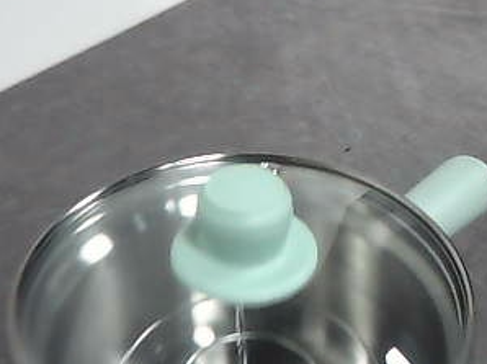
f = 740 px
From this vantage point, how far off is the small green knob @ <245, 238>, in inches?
9.0

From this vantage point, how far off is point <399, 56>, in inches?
28.1

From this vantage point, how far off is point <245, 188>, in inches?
9.3

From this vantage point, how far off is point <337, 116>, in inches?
24.7

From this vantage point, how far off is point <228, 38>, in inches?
29.4

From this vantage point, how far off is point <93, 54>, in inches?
28.3

